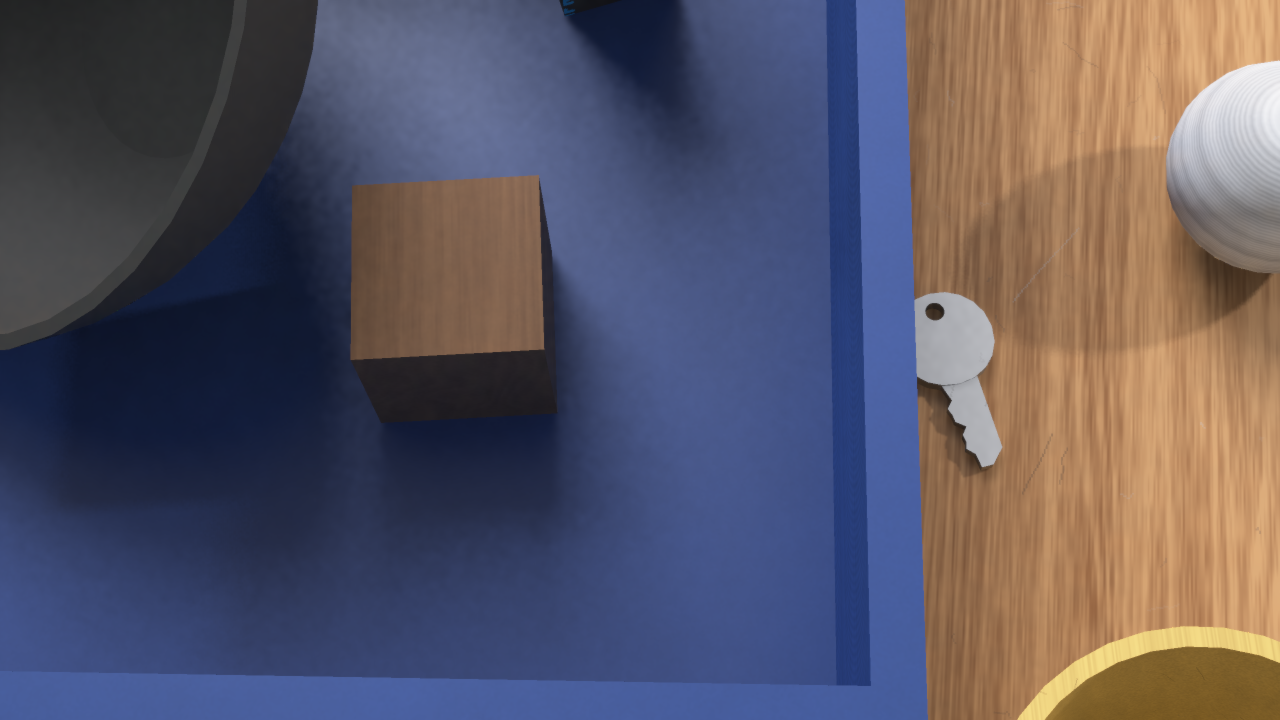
For this image, determine the depth of pixel (274, 271). A rough figure will do. Spell it out.
Answer: forty centimetres
Distance of the block seen at (453, 299) from the lens? A rough figure will do. Spell it out.
Answer: thirty-five centimetres
Determine whether the key seen at (958, 367) is positioned at a distance of less than 30 centimetres from the camera. (Y/N)
Answer: N
What depth would a depth sensor at the camera report for pixel (710, 171)? A rough figure will do. Spell it out.
Answer: forty centimetres
Estimate the real-world distance between the block seen at (453, 299) and the key seen at (958, 367). A rough figure will do. Spell it out.
Answer: eleven centimetres
How do pixel (770, 681) and pixel (913, 686) compare, which is closer to the camera?
Answer: pixel (913, 686)
